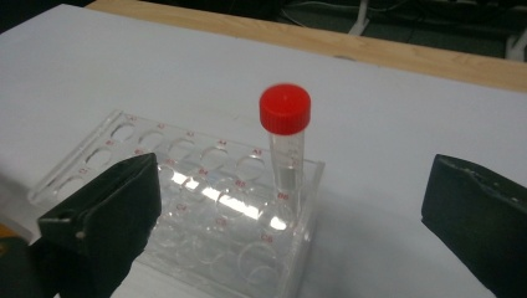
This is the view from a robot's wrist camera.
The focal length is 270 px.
Where along the depth axis is the red cap at pixel 284,99, counting from the camera?
A: 20.5 cm B: 10.7 cm
Answer:
B
What width must the gripper clear to close on the red cap at pixel 284,99?
A: 1.9 cm B: 0.9 cm C: 4.3 cm
Answer:
A
